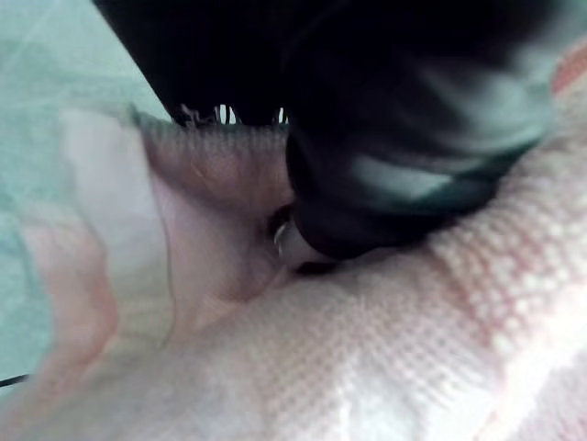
The spot at (460, 296) is how far from the camera? Looks like 2.7 inches.
Please tell me the depth of the spot at (31, 32) as seen from the camera. It's 5.1 inches away.
Compute the depth of the spot at (516, 231) in camera coordinates. 2.6 inches from the camera.
how far the spot at (516, 231) from the spot at (274, 349) Roughly 2.7 inches.
